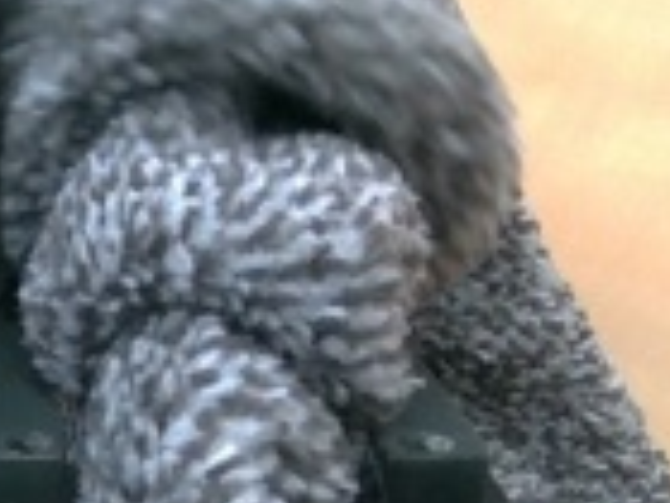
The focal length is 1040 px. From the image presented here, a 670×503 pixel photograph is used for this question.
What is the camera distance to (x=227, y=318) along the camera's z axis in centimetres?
7.8

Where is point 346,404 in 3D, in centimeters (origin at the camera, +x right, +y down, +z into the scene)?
(0.1, 1.2, 8.0)

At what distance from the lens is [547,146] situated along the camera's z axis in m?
0.25

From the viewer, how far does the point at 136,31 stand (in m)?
0.08

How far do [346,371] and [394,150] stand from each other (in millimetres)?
20

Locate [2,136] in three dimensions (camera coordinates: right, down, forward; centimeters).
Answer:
(-3.0, -1.1, 9.1)

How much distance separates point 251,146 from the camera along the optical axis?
0.08 meters

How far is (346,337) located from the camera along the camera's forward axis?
3.08 inches

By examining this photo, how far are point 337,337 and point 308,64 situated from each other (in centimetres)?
2.2

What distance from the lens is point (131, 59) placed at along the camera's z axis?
85 millimetres

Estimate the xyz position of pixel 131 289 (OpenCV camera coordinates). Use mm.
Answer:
(-15, 3, 77)

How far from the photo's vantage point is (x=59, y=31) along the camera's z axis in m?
0.09

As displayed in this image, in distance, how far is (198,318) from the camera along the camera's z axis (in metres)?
0.08

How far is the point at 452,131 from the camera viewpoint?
9.0 cm

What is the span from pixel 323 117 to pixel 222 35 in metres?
0.01
